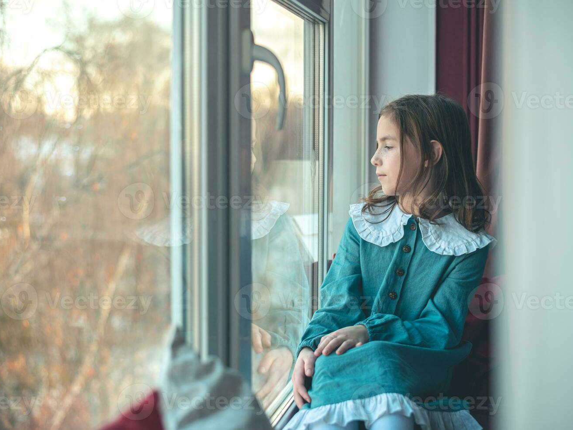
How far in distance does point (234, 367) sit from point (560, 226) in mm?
732

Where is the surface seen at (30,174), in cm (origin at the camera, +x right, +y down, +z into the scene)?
(-37, -6, 73)

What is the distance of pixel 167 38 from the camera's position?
95cm

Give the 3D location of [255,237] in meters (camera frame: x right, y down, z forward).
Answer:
(-0.08, 0.06, 1.25)

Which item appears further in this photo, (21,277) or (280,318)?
(280,318)

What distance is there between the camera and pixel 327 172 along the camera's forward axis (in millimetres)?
1839

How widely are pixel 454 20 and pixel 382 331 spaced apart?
1465 millimetres

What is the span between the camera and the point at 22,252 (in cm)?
71

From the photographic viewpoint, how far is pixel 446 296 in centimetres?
128

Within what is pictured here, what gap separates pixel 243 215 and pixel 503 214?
22.4 inches

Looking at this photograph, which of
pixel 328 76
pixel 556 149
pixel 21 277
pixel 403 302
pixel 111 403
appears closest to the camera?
pixel 21 277

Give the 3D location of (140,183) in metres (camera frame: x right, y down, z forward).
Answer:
(-0.27, -0.06, 0.91)

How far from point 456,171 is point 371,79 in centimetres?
92

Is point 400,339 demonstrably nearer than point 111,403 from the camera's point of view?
No

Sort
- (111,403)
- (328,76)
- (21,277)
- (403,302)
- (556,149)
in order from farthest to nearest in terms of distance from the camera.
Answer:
(328,76)
(403,302)
(556,149)
(111,403)
(21,277)

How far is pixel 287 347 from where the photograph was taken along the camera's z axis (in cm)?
158

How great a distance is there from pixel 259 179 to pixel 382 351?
53cm

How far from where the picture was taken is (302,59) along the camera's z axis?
1665mm

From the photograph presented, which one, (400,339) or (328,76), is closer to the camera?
(400,339)

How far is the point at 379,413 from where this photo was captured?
1.02m

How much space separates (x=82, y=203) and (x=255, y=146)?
55 cm

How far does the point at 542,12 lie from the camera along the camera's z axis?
1.06 meters

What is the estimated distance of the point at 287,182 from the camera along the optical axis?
1.55 m
